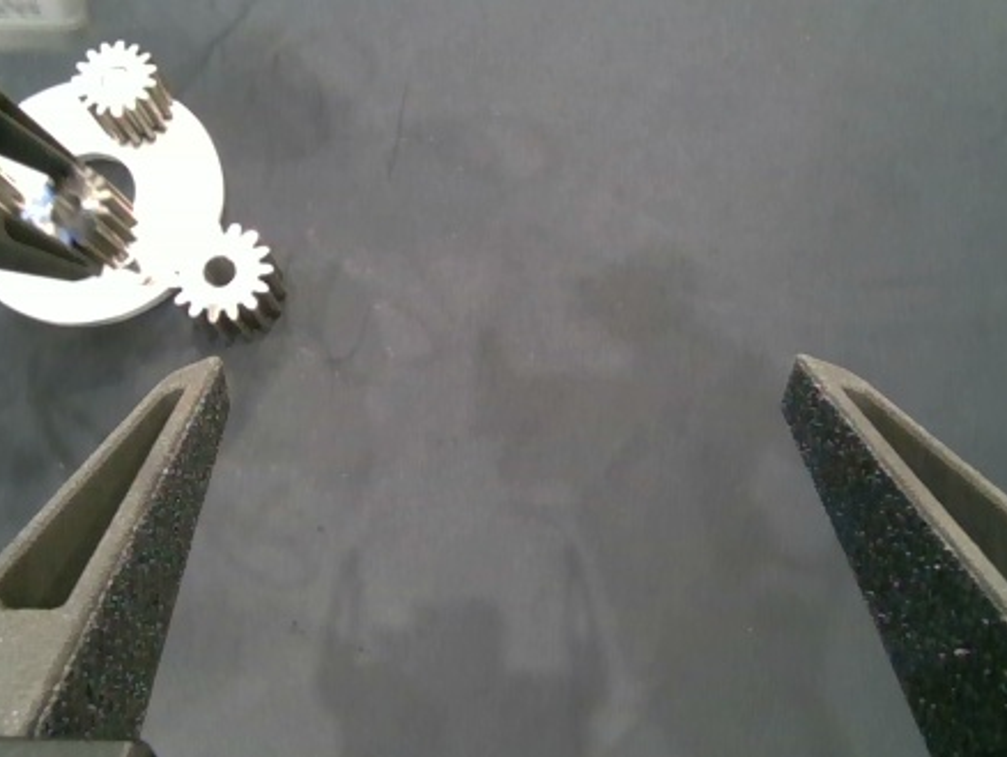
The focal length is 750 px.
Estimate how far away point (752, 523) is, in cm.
35.5
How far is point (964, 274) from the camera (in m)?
0.380
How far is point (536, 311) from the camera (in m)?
0.380
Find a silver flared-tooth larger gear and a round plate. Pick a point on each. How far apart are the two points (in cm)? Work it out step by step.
Silver flared-tooth larger gear: at (118, 79), depth: about 37.5 cm
Round plate: at (175, 169), depth: about 39.2 cm
Difference across the image: about 4.6 cm
Depth difference = 39.2 - 37.5 = 1.7 cm
Total distance = sqrt(difference across the image^2 + depth difference^2) = sqrt(4.6^2 + 1.7^2) = 4.9 cm
